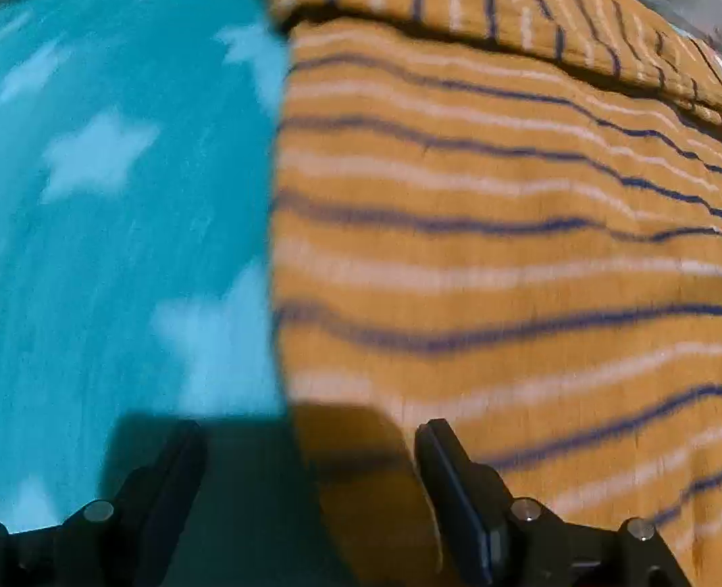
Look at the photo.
Q: Estimate the distance from the camera to the small mustard-yellow garment at (522, 243). Use mm.
A: 148
Q: Estimate the distance from the camera to the teal blanket at (36, 217). Use mm.
A: 130
Q: Estimate the distance from the camera to the surface at (421, 57). Use mm.
A: 181
Q: Estimate the distance from the camera to the surface at (254, 414). Use mm.
A: 116
Q: Estimate the distance from the camera to the surface at (379, 528). Use mm.
A: 102
Q: Estimate the distance from the camera to the surface at (631, 448). Use mm.
A: 122
Q: Where along the depth axis is the surface at (39, 525), counting from the camera? Use mm.
A: 88
